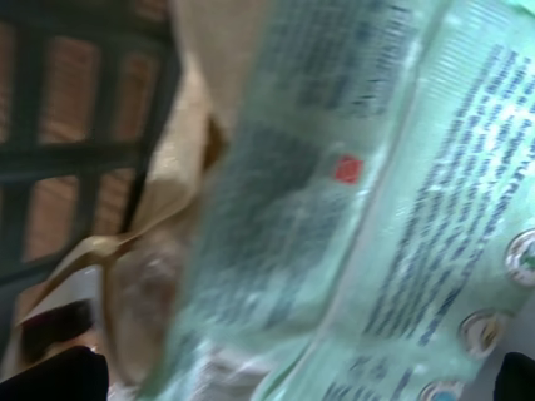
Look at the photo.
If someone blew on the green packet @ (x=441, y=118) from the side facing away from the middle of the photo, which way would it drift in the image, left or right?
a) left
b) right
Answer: a
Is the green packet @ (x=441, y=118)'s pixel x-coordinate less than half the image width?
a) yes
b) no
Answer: b
